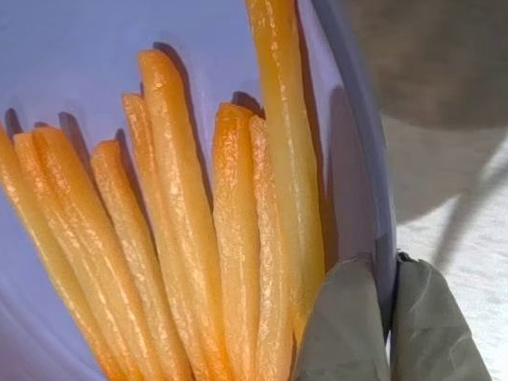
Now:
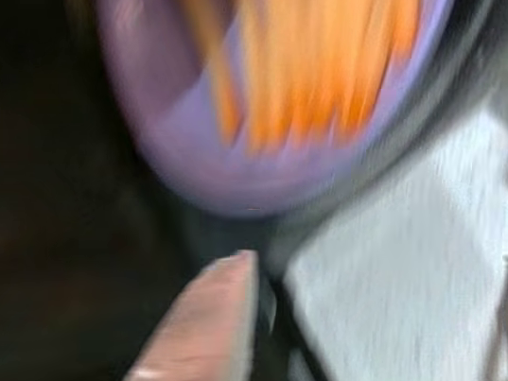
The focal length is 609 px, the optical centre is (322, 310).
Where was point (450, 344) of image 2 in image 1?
hidden
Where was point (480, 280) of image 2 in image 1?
hidden
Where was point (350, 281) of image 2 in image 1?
hidden
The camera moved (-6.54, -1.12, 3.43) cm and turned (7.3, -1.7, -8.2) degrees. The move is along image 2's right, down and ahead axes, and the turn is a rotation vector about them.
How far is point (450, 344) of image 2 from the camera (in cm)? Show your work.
In image 1: hidden, so can't triangulate
Depth by eye ≈ 28.2 cm
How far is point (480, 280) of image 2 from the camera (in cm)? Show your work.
In image 1: hidden, so can't triangulate
Depth by eye ≈ 26.5 cm
